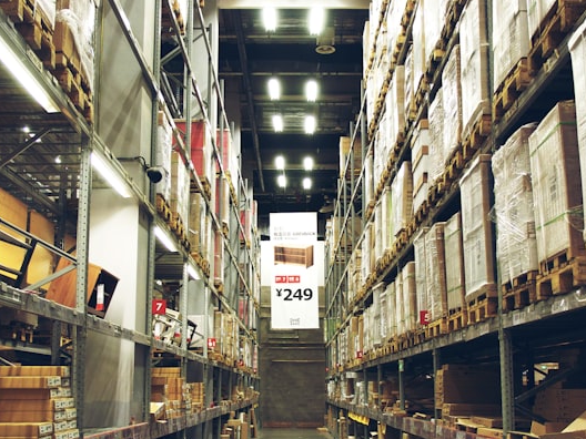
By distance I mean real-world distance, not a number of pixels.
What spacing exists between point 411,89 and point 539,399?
4213 millimetres

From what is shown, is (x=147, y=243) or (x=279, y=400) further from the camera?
(x=279, y=400)

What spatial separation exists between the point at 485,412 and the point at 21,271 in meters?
4.05

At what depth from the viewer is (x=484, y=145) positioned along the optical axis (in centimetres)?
550

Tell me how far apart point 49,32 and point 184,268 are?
6033 mm

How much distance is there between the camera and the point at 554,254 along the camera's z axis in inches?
157

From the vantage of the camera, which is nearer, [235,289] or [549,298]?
[549,298]

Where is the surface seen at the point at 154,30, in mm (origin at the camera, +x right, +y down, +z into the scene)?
(-1573, -2144, 8462)

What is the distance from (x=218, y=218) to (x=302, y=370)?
16.5 metres

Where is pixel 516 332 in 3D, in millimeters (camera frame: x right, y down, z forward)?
(1953, 987, 6337)

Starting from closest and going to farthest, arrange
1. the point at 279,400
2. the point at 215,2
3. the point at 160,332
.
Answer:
the point at 160,332, the point at 215,2, the point at 279,400

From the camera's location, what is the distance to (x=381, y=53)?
1122cm

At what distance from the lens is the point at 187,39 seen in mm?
10925

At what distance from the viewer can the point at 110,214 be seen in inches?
289

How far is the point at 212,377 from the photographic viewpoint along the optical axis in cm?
1429

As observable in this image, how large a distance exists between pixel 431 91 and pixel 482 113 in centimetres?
226

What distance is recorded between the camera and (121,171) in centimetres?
657

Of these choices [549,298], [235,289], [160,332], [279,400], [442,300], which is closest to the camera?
[549,298]

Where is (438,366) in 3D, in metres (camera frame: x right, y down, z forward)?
(1.44, 1.45, 7.14)

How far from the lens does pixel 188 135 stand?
1084 cm

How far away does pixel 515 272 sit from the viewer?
4.66 meters

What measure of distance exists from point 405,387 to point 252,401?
47.5ft

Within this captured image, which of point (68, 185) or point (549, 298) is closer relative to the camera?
point (549, 298)
